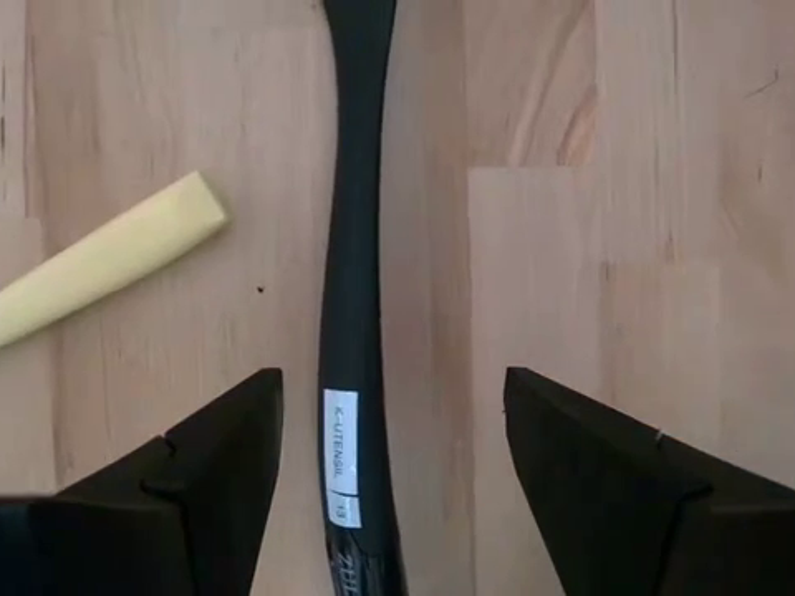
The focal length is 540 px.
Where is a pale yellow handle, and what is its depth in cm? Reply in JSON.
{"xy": [174, 221], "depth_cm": 16.2}
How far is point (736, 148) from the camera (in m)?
0.190
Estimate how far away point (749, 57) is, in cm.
18.9
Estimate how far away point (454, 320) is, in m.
0.183
